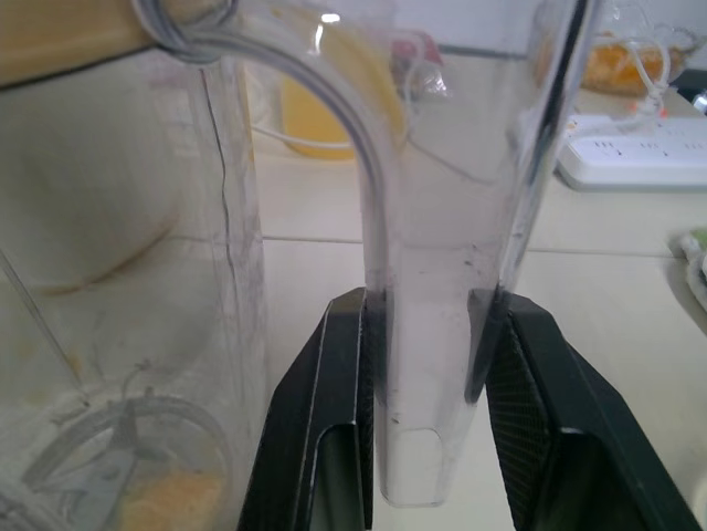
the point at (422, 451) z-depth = 9.8 centimetres
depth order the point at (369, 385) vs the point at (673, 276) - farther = the point at (673, 276)
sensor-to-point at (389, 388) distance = 8.4 centimetres
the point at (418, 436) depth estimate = 9.4 centimetres
